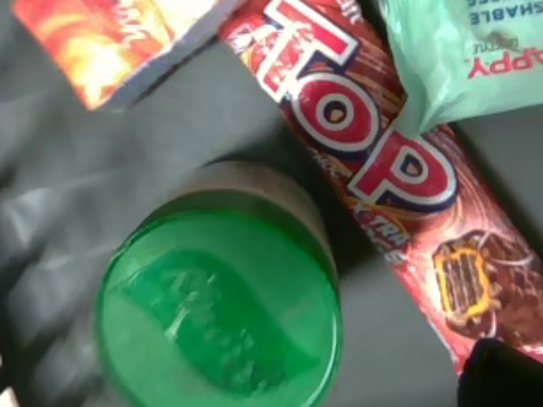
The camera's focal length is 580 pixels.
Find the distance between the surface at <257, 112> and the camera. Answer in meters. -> 0.219 meters
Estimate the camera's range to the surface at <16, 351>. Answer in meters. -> 0.235 meters
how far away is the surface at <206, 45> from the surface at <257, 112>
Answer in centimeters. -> 3.2 centimeters
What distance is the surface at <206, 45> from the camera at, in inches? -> 8.4 inches
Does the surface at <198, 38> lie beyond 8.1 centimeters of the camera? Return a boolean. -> true
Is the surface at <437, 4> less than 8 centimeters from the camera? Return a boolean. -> false
